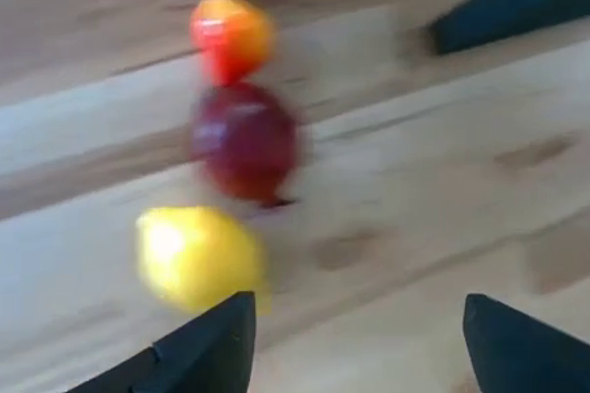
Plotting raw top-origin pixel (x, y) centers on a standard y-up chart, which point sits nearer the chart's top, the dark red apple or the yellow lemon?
the yellow lemon
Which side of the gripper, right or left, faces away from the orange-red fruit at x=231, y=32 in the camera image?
right
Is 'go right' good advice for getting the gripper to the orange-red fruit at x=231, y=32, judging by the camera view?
no
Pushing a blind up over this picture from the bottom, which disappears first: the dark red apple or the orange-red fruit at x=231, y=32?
the dark red apple
